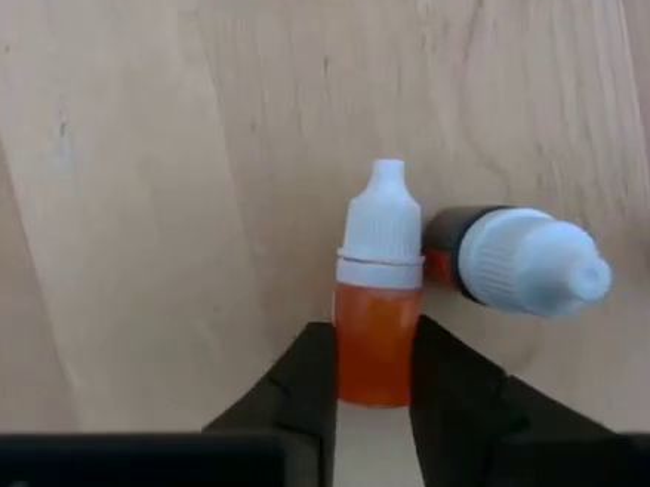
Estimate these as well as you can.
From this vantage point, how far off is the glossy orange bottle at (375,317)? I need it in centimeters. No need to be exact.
8 centimeters
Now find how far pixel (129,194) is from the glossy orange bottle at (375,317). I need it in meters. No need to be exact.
0.05 meters
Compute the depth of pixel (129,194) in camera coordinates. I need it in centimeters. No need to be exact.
9 centimeters
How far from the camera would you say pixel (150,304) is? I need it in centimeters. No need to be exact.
9 centimeters
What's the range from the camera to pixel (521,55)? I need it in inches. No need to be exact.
3 inches
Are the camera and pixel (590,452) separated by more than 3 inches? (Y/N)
N
